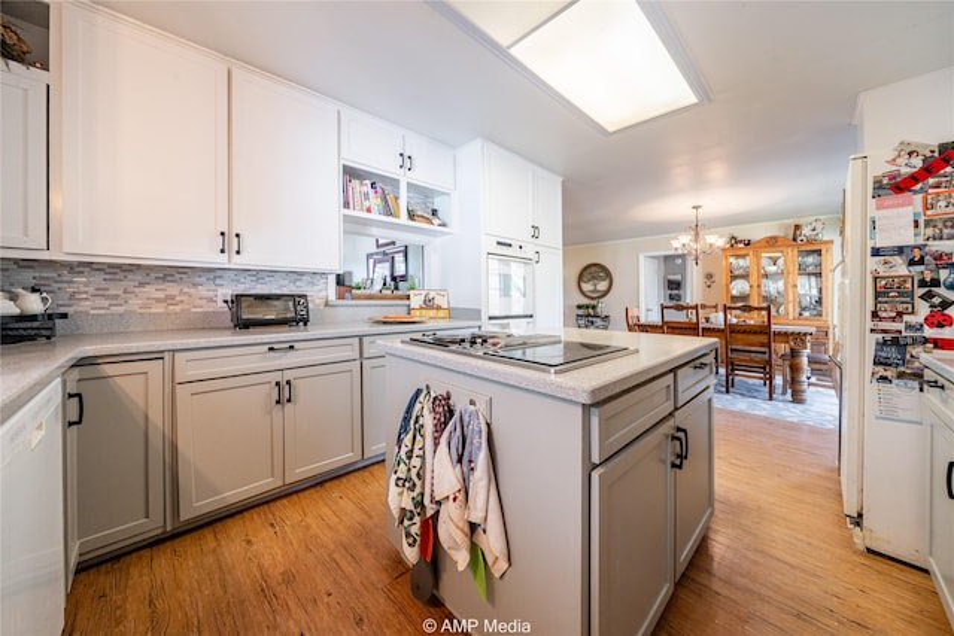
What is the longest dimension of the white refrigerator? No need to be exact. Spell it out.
One hundred sixty centimetres
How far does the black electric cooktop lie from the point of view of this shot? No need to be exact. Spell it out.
One hundred thirty-five centimetres
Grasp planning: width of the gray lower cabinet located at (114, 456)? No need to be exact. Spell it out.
Thirty-six centimetres
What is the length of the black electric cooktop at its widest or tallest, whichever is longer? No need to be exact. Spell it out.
Seventy-three centimetres
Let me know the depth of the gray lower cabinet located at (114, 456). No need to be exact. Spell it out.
One hundred fifty-eight centimetres
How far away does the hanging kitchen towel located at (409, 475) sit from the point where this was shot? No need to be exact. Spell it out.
One hundred twenty-eight centimetres
